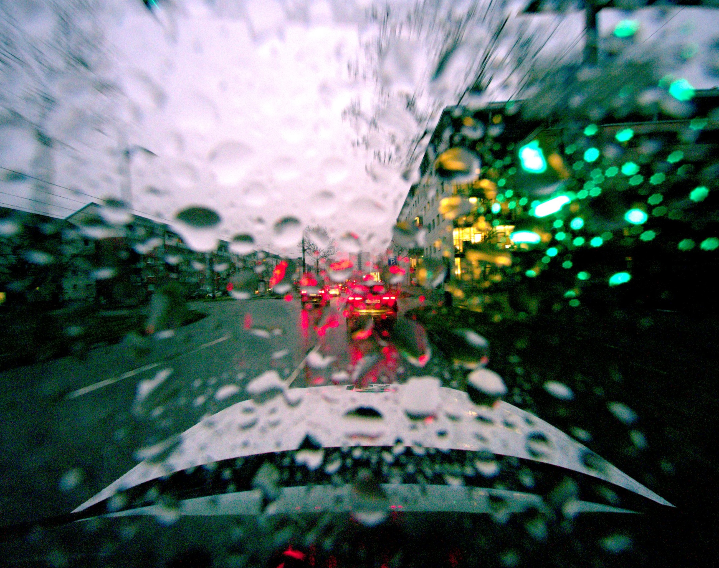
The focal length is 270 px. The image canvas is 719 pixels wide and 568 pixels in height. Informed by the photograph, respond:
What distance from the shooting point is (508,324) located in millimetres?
6779

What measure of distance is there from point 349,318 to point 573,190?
6534 mm

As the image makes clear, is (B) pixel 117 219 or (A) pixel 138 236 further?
(A) pixel 138 236

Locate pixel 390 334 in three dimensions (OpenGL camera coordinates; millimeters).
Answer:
(860, -1659, -8778)

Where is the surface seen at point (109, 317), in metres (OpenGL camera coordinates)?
(-13.61, -1.87, -14.38)

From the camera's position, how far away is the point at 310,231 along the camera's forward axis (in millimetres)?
45094

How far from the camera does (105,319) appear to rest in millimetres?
13948

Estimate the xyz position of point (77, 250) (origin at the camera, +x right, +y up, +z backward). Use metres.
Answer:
(-47.95, 5.35, -44.99)

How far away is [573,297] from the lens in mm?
14721

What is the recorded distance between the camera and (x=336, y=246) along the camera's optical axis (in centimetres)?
4451

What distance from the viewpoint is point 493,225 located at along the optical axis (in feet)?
21.8

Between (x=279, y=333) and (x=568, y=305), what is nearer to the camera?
(x=279, y=333)

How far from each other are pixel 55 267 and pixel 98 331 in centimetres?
4018

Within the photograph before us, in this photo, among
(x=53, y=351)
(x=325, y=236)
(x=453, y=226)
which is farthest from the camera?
(x=325, y=236)

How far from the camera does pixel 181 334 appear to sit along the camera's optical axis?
8.66 meters

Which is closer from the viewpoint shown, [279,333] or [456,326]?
[456,326]

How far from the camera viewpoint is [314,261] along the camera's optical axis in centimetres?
4332

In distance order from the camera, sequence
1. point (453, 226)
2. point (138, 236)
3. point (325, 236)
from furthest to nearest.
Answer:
1. point (138, 236)
2. point (325, 236)
3. point (453, 226)

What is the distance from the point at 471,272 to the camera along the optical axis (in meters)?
31.0

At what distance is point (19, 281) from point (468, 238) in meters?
53.5

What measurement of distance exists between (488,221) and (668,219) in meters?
40.6

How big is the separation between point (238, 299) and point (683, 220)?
173ft

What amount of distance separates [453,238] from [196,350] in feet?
97.4
